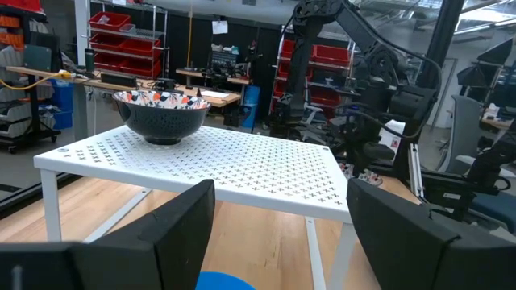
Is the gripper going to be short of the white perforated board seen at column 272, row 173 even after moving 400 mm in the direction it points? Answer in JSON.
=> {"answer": false}
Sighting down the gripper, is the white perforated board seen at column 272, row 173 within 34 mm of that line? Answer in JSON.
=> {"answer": false}
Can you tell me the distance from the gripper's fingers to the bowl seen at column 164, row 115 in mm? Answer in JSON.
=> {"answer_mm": 223}
